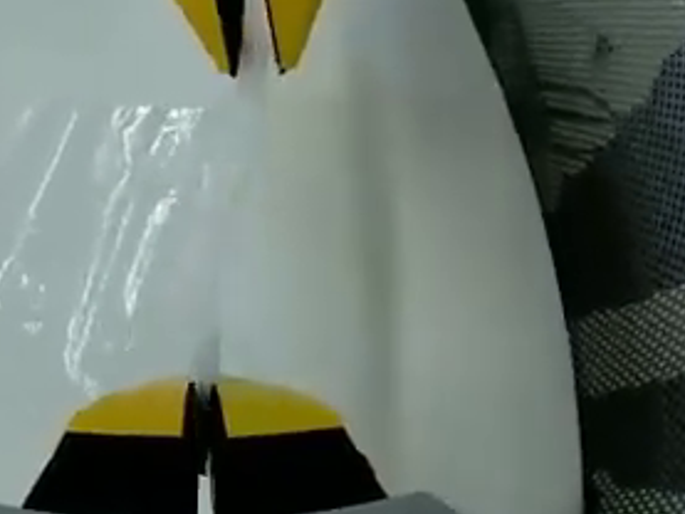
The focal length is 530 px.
Operator: Please report the distance between the lens and the surface at column 515, row 492. Reply in plain English.
Robot: Seen from the camera, the surface at column 515, row 492 lies at a depth of 6.6 in.
Operator: In three-dimensional space, how far apart are the surface at column 290, row 80 and the surface at column 159, row 428? Reply in plain English.
Robot: From the surface at column 290, row 80 to the surface at column 159, row 428 it is 8.3 in.
Operator: Looking at this photo, what's the depth of the surface at column 451, row 43? Reply in plain English.
Robot: From the lens, the surface at column 451, row 43 is about 10.3 in away.
Operator: So how far away from us is the surface at column 495, row 315 in this picture? Reply in plain English.
Robot: The estimated depth of the surface at column 495, row 315 from the camera is 7.8 in.
Operator: Check: the surface at column 463, row 181 nearer than 5 in to camera?
Robot: No
Operator: How far is it from the surface at column 463, row 181 over to the surface at column 495, row 315? Reply in plain English.
Robot: From the surface at column 463, row 181 to the surface at column 495, row 315 it is 2.4 in.
Operator: Depth check: is the surface at column 421, row 287 in front of the surface at column 159, row 428 from the camera's point of view?
Robot: No
Operator: Is the surface at column 290, row 80 in excess of 5 in from the lens?
Robot: Yes
